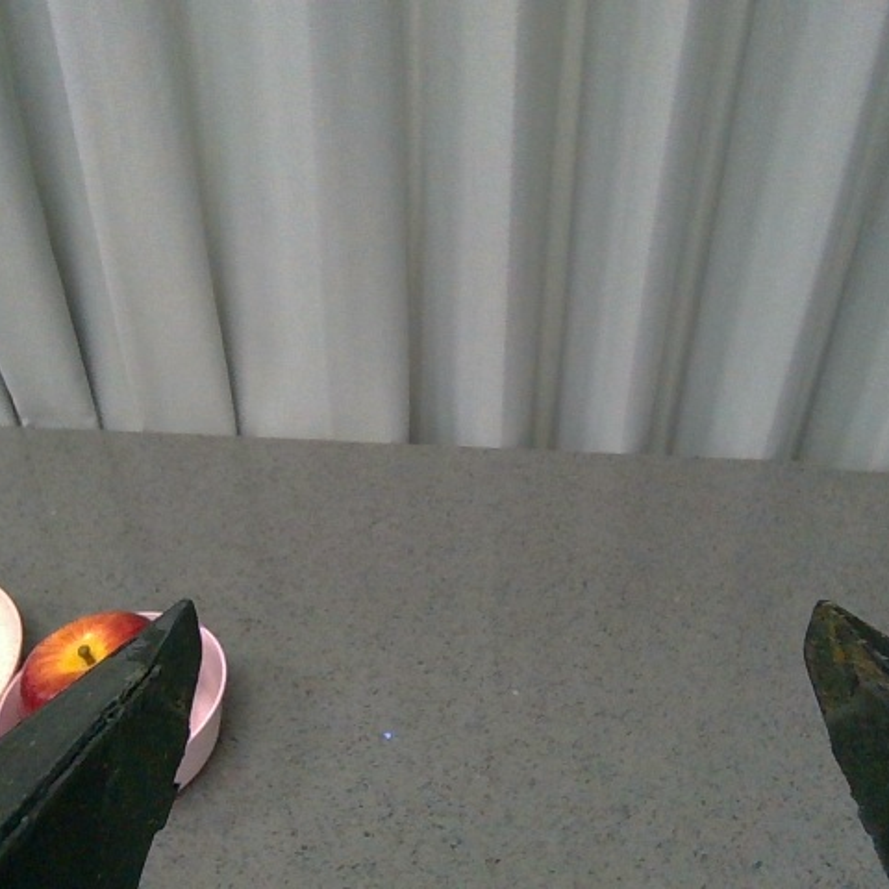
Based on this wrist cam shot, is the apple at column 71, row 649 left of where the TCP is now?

Yes.

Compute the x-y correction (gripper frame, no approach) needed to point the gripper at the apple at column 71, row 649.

Left 19.8 centimetres / down 21.4 centimetres.

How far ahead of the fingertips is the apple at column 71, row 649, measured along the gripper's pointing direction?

20.8 centimetres.

